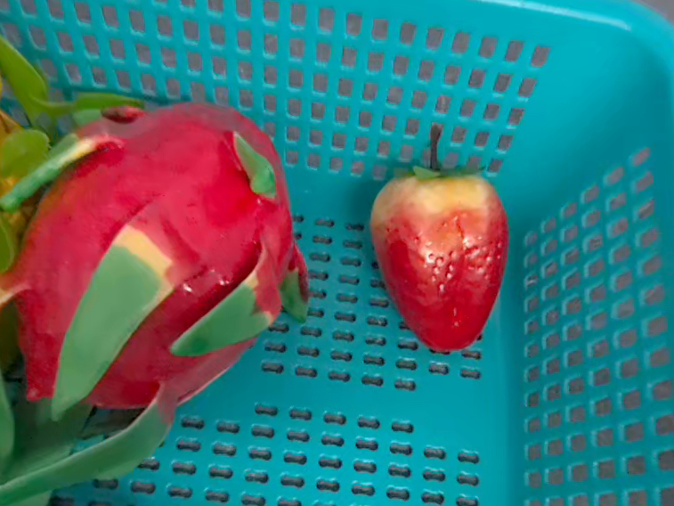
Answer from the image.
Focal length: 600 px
The teal basket at pixel (x=556, y=461) stays where it is. Does the strawberry at pixel (x=438, y=216) need to be moved left or right to reach it? Answer in JSON.

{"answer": "right"}

To bring the teal basket at pixel (x=556, y=461) to the pink dragon fruit at pixel (x=158, y=267), should the robot move it toward the left or the right side of the image? Answer in JSON.

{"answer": "left"}

Quick check: is the strawberry at pixel (x=438, y=216) more than 0.16 metres wide? Answer in JSON.

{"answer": false}

